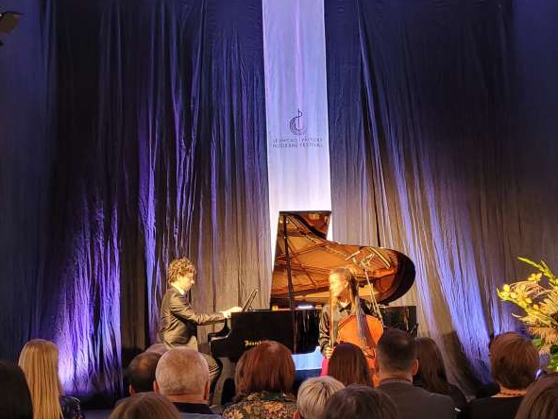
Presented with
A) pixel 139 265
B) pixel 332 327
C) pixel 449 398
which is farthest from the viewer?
pixel 139 265

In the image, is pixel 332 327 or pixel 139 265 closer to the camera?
pixel 332 327

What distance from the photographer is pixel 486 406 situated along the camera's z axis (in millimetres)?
2734

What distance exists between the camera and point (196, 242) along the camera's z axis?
7.64 meters

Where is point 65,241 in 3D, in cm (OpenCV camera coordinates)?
(-246, 36, 741)

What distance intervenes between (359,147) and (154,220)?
8.82 ft

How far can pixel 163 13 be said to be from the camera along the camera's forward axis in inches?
314

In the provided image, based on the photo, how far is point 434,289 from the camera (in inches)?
308

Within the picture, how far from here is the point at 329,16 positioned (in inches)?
327

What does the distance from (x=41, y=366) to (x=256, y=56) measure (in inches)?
232

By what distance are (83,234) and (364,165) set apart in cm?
350

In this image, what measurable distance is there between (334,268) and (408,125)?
291 cm

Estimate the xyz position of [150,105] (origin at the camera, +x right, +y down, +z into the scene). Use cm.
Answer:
(-155, -126, 776)

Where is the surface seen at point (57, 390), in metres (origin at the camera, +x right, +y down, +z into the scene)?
(-1.02, 0.83, 2.96)

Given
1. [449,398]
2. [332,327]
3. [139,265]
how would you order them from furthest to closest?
[139,265]
[332,327]
[449,398]

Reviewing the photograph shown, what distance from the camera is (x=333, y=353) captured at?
9.78ft

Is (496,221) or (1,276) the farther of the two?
(496,221)

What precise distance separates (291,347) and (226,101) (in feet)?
11.3

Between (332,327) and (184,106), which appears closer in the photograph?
(332,327)

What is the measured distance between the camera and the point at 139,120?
7735mm

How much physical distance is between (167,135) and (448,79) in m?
3.68

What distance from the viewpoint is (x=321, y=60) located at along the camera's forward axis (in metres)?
8.16

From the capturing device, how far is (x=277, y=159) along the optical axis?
7.96 m
